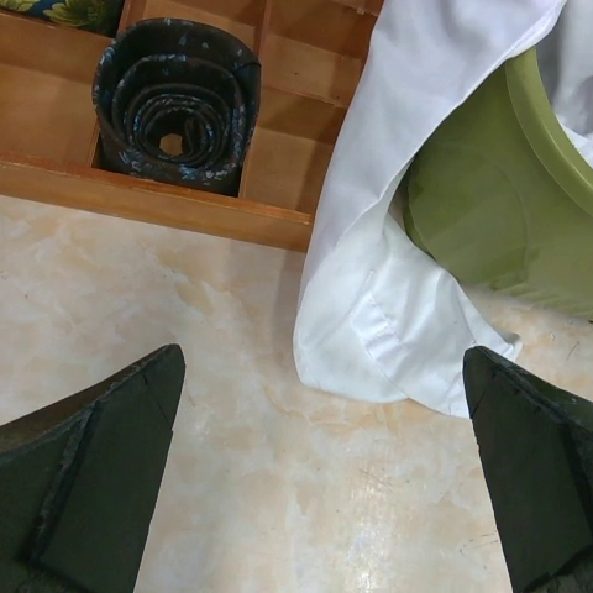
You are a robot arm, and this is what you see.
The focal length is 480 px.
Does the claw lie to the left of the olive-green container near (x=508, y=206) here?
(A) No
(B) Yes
B
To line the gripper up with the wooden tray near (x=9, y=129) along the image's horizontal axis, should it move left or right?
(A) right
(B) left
B
